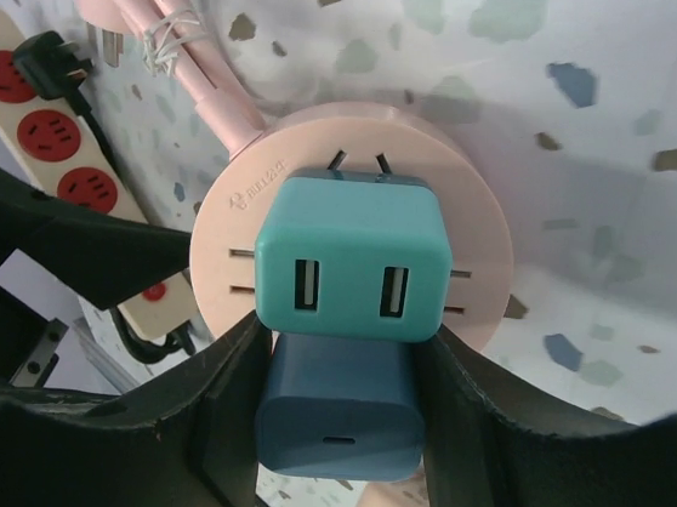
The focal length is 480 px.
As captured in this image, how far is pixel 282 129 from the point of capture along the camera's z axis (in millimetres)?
131

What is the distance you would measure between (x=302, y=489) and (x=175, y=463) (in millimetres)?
366

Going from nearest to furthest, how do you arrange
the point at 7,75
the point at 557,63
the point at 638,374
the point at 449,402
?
the point at 449,402
the point at 557,63
the point at 638,374
the point at 7,75

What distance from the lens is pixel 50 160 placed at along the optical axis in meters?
0.322

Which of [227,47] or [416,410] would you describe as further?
[227,47]

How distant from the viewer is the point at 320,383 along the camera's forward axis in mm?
113

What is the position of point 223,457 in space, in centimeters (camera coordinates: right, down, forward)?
(-2.1, 3.8, 8.7)

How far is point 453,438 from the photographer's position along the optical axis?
89mm

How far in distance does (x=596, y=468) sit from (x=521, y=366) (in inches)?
5.83

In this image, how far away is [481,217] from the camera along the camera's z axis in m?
0.138

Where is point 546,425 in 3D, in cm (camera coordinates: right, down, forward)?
(2.7, 2.2, 6.0)

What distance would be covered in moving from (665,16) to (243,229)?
0.120 metres

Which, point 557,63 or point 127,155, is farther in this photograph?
point 127,155

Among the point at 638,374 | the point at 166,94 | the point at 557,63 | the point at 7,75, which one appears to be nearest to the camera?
the point at 557,63

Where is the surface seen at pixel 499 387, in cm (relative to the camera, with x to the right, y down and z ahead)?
(2.9, 2.4, 8.4)

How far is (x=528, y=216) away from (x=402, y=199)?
62 millimetres

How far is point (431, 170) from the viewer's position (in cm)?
13.2

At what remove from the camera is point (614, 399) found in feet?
0.529

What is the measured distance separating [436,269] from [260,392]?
0.055 meters

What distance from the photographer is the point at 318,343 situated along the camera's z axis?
12.4 cm

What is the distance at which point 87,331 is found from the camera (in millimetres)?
701

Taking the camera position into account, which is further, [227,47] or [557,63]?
[227,47]

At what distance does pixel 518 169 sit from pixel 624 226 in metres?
0.035
